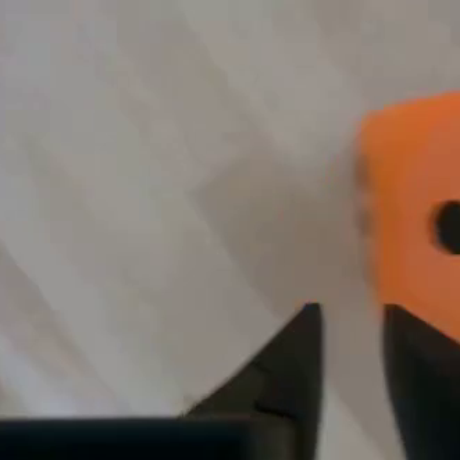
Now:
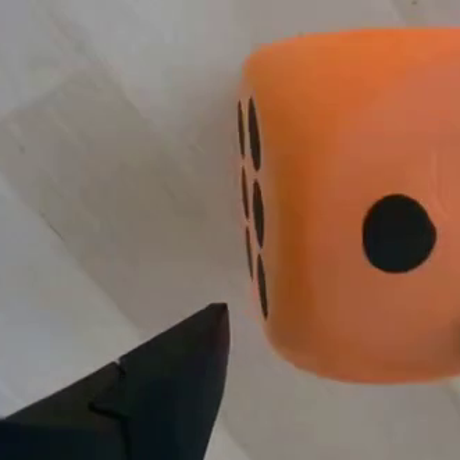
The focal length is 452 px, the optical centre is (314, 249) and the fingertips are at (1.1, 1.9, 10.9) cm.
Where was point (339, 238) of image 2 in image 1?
[413, 232]
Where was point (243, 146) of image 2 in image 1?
[357, 185]
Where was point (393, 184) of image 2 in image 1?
[450, 193]
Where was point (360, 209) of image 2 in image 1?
[426, 211]
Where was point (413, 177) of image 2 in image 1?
out of view
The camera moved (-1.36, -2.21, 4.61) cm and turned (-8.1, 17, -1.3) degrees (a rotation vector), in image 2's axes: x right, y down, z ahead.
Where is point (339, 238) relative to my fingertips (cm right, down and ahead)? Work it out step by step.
Same point in image 1: (413, 232)
Lens distortion: small
Corrected for the turn = (413, 232) rotated by (8.1, -17, 1.3) degrees = (279, 169)
Disparity in y = 169 − 238 = -69 px
Pixels from centre = 169 − 249 = -80 px
Depth = (focal length × move down − pixels from centre × move ahead) ÷ disparity = (452 × (-2.21) − (-80) × 4.61) ÷ (-69) = (-998.92 − (-368.8)) ÷ (-69) = -630.12 ÷ (-69) = 9.1 cm
Right of the camera = (x − centre x) × depth ÷ focal length = (339 − 314) × 9.1 ÷ 452 = 0.5 cm
Down from the camera = (y − centre y) × depth ÷ focal length = (238 − 249) × 9.1 ÷ 452 = -0.2 cm
From the fingertips = (right, down, depth) − fingertips = (0.5, -0.2, 9.1) − (1.1, 1.9, 10.9) = (-0.6, -2.1, -1.8) cm
Would closing now pinch that exact spot? no
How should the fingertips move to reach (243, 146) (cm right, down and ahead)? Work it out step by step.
Same point in image 1: (357, 185)
Lens distortion: small
Corrected for the turn = (357, 185) rotated by (8.1, -17, 1.3) degrees = (223, 115)
Disparity in y = 115 − 146 = -31 px
Pixels from centre = 115 − 249 = -134 px
Depth = (focal length × move down − pixels from centre × move ahead) ÷ disparity = (452 × (-2.21) − (-134) × 4.61) ÷ (-31) = (-998.92 − (-617.74)) ÷ (-31) = -381.18 ÷ (-31) = 12.3 cm
Right of the camera = (x − centre x) × depth ÷ focal length = (243 − 314) × 12.3 ÷ 452 = -1.9 cm
Down from the camera = (y − centre y) × depth ÷ focal length = (146 − 249) × 12.3 ÷ 452 = -2.8 cm
From the fingertips = (right, down, depth) − fingertips = (-1.9, -2.8, 12.3) − (1.1, 1.9, 10.9) = (-3.0, -4.7, 1.4) cm
Would closing now pinch that exact spot? no
